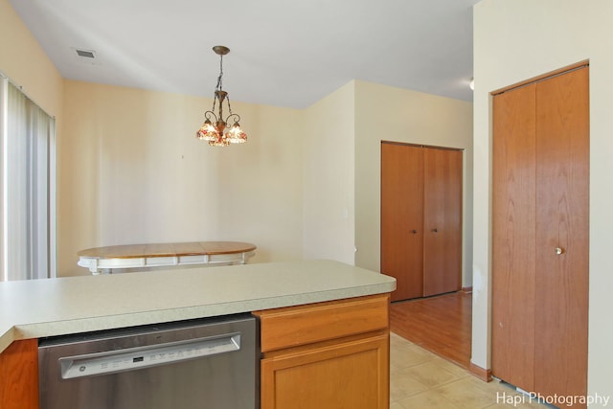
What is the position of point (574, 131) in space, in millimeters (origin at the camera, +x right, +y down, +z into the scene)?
(1448, -394, 1805)

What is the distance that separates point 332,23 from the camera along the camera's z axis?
254cm

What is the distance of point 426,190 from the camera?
13.8 feet

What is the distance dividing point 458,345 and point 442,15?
2613mm

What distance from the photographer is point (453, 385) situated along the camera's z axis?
7.21 feet

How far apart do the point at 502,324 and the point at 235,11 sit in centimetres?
281

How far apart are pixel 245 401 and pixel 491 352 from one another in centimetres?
186

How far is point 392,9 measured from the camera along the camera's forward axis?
2357 mm

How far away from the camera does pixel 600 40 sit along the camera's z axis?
167 cm

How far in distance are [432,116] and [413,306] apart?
7.68ft

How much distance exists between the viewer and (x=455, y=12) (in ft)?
7.88

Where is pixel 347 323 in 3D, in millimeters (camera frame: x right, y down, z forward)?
(158, 461, 1294)

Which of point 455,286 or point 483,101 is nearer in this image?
point 483,101

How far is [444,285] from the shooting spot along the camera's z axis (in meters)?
4.36

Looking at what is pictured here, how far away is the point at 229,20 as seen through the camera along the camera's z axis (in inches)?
97.8

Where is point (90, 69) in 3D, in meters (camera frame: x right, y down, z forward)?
(-2.19, -1.37, 3.38)

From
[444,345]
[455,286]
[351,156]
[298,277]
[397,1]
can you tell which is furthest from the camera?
[455,286]

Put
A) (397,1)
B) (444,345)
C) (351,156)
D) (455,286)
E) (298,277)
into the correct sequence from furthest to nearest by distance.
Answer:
(455,286), (351,156), (444,345), (397,1), (298,277)

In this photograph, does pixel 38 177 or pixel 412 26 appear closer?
pixel 412 26

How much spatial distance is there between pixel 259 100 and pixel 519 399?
13.0ft

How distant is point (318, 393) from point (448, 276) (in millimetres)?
3630

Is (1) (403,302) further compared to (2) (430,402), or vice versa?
(1) (403,302)

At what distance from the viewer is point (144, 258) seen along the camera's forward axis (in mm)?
3062
